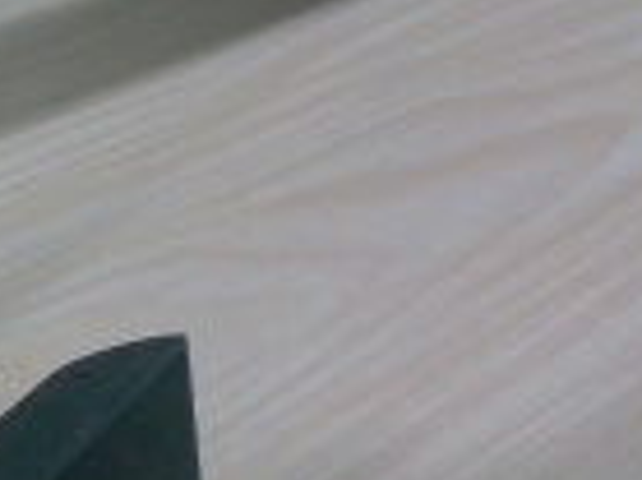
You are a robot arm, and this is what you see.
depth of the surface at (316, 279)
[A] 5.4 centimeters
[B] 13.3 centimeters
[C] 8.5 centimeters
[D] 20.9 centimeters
D

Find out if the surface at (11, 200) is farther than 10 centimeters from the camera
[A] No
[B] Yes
B

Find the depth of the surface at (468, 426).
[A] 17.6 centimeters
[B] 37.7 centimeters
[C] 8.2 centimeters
A

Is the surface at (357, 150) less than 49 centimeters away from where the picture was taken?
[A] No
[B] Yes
B

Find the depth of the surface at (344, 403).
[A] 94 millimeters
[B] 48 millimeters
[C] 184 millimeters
C

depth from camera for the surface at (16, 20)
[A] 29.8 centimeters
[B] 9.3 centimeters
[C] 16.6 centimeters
A

